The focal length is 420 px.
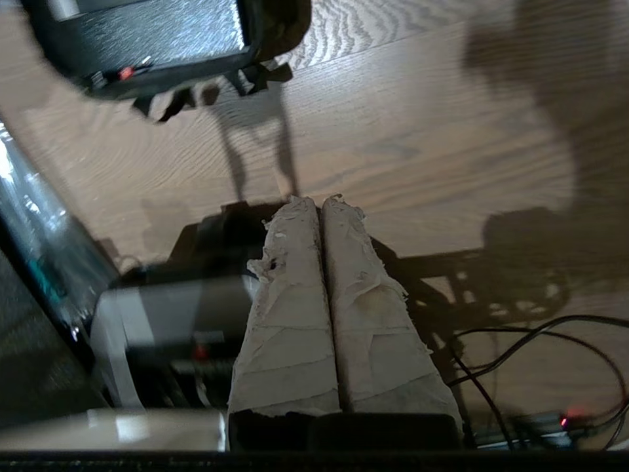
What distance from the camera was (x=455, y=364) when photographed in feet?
2.829

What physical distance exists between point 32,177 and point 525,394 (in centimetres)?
107.5

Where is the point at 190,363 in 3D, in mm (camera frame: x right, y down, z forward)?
(-184, 189, 609)

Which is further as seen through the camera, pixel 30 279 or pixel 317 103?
pixel 30 279

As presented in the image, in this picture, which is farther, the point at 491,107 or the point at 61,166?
the point at 61,166

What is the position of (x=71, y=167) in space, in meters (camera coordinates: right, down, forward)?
(-0.476, -0.134, 0.793)

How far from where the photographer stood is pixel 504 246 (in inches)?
27.86

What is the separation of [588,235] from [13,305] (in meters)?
1.041

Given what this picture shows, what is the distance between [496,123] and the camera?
62.0 cm

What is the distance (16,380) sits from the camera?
2.589 ft

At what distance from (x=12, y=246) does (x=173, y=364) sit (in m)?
0.499

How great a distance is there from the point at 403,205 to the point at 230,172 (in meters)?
0.301

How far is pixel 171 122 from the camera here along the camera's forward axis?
28.03 inches

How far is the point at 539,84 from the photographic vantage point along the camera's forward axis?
23.01 inches

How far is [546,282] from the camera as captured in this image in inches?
28.50

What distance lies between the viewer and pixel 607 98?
22.69 inches
